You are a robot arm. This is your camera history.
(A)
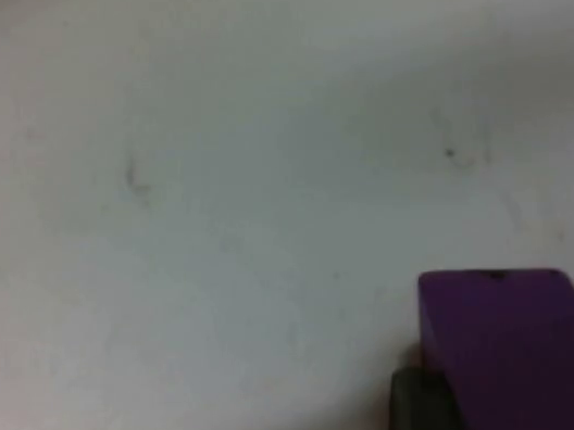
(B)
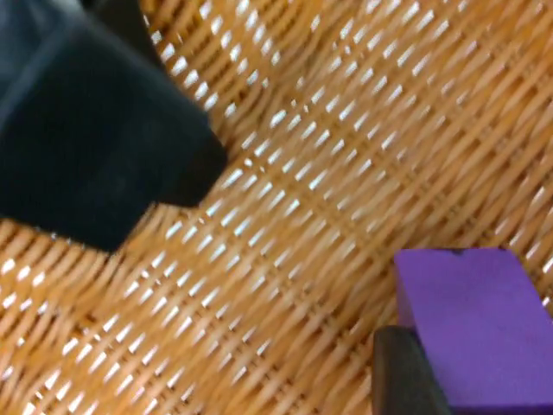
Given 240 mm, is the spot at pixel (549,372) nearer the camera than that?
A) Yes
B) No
A)
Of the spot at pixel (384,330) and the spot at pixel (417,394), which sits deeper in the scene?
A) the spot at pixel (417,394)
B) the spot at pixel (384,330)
B)
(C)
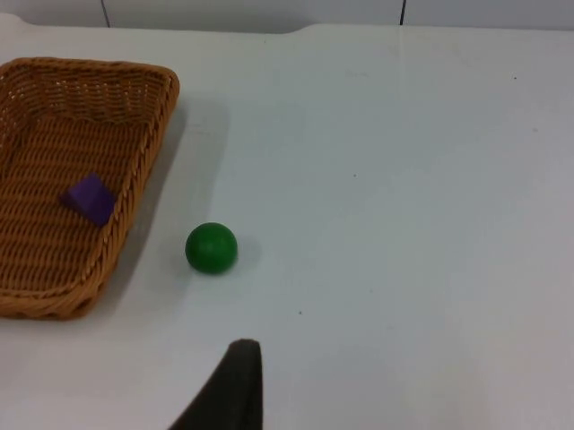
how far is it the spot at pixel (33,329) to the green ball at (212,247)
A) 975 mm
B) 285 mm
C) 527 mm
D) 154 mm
D)
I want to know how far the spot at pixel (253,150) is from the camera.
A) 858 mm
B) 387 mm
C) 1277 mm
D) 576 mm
D)
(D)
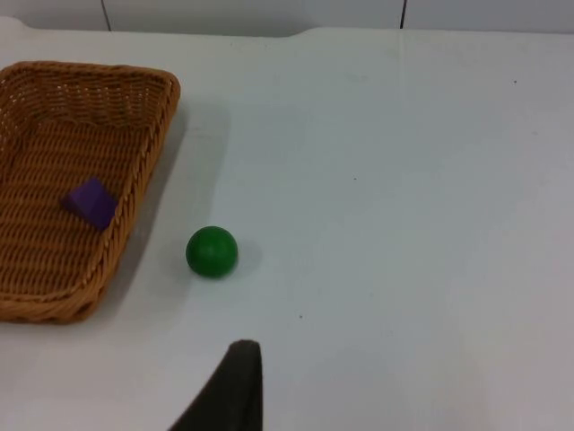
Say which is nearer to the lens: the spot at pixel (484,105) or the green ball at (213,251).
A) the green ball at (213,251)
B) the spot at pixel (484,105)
A)
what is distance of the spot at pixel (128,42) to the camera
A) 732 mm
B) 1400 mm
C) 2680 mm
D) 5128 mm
A)
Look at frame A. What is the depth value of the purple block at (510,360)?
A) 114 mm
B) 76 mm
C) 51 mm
A)
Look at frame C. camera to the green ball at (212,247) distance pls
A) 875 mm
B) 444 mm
B)
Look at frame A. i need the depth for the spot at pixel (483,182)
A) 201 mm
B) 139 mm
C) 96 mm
B)
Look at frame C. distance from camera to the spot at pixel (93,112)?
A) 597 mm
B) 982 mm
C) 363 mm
A)
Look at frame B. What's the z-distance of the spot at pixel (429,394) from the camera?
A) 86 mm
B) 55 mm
A)
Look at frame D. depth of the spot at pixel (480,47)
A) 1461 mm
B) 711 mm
B)
